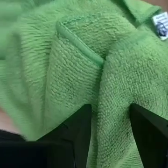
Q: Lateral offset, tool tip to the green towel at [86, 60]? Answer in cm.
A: left by 1.8 centimetres
